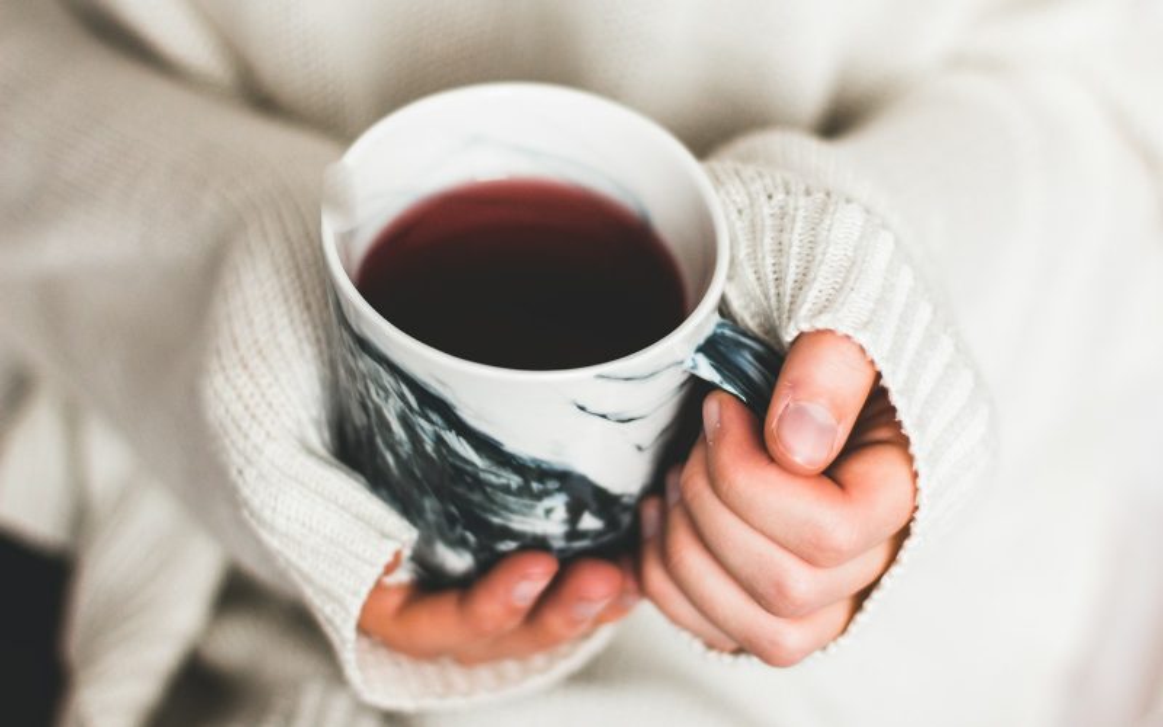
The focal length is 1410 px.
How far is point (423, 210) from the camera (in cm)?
33.4
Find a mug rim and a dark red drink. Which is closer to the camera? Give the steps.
Mug rim: pixel (515, 372), depth ≈ 27.1 cm
Dark red drink: pixel (525, 275), depth ≈ 32.4 cm
Compare the depths: 27.1 < 32.4
Answer: mug rim
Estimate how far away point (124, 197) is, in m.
0.393
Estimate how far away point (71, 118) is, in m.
0.408
